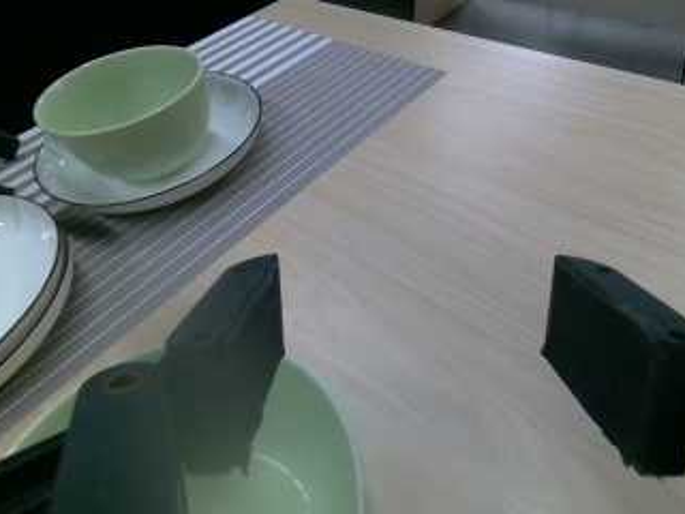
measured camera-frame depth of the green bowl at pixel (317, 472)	17.2 centimetres.
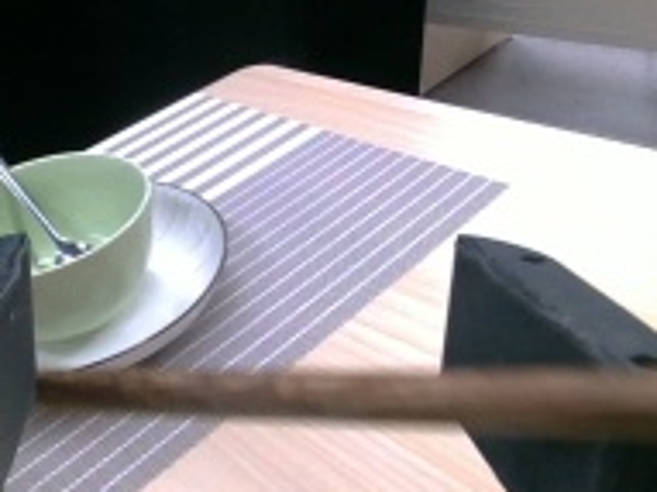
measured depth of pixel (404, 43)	154.2 centimetres.
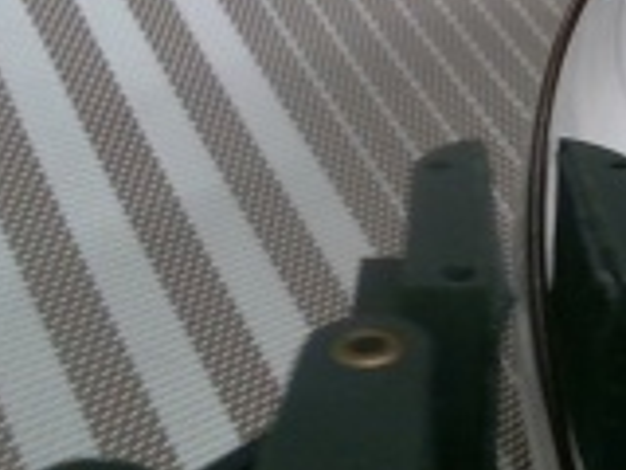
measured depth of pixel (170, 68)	20.9 centimetres.
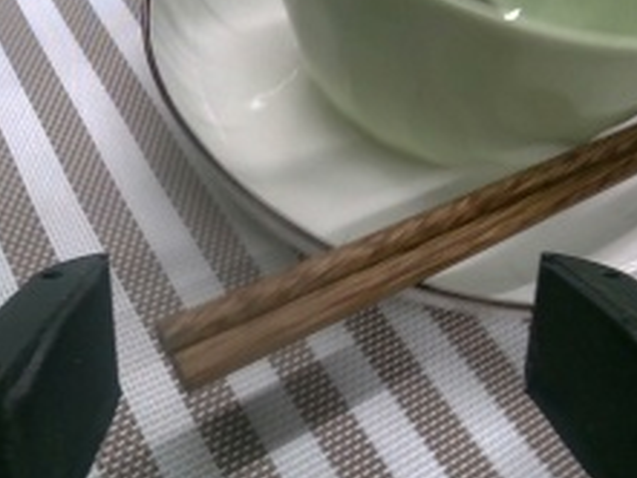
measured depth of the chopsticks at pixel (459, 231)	13.5 centimetres.
